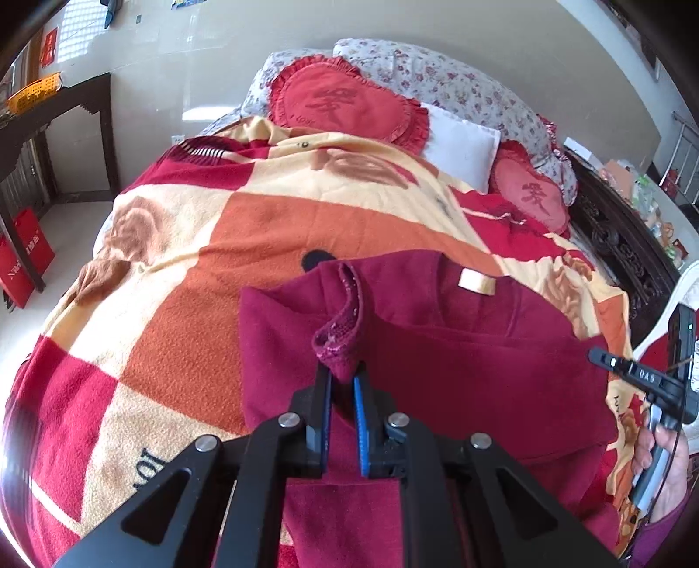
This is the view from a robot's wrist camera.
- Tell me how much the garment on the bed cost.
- Can't tell its price from the photo.
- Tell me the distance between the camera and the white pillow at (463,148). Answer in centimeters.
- 61.9 cm
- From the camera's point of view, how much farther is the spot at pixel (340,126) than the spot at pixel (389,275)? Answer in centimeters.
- 31.7 cm
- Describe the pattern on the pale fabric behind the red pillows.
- A small floral print.
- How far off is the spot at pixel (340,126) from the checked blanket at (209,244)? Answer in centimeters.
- 50.8 cm
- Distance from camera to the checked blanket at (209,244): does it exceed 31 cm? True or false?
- false
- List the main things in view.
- A maroon garment, a blanket, several pillows, dark wooden furniture, a red bag on the floor, and gripper jaws, with another gripper held by a hand at the right.
